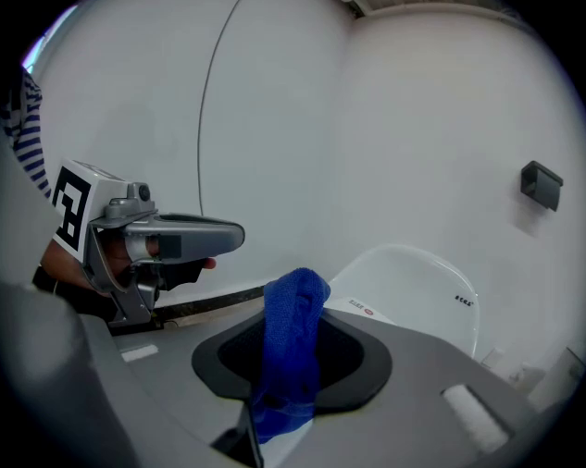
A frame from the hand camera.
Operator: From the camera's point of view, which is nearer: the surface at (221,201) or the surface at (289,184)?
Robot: The surface at (221,201).
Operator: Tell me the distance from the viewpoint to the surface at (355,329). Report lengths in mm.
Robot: About 64 mm.
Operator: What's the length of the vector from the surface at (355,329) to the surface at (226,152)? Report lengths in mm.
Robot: About 649 mm.
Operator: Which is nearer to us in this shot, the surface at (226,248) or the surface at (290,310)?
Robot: The surface at (290,310).
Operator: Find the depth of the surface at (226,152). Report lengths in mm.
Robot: About 489 mm.
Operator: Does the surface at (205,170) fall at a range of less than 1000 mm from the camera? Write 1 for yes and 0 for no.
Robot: 1
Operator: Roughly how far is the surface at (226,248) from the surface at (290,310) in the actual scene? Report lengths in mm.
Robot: About 83 mm.
